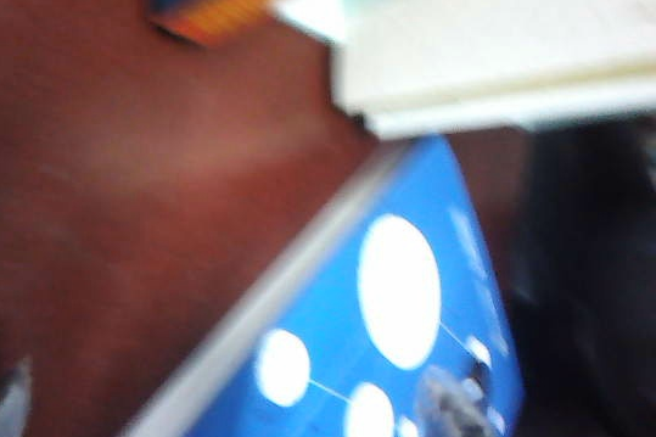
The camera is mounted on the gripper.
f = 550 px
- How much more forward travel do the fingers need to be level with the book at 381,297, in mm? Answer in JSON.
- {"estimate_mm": 108}
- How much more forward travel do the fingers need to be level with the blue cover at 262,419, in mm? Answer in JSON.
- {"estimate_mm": 45}
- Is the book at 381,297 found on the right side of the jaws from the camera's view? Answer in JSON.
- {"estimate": true}
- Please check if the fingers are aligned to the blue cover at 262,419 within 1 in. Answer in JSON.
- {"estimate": false}
